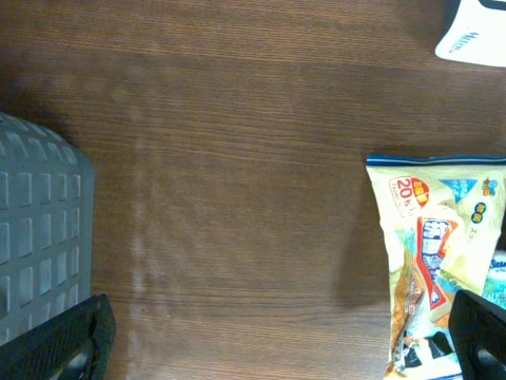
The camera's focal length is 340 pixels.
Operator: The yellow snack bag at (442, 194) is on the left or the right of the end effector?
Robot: right
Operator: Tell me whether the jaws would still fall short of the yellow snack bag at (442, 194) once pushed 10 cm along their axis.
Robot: yes
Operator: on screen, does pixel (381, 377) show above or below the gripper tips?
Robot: below
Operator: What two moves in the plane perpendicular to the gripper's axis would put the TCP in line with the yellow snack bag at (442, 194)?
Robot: right 14.7 cm, down 7.2 cm
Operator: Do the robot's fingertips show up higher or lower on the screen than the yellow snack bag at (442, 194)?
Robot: lower
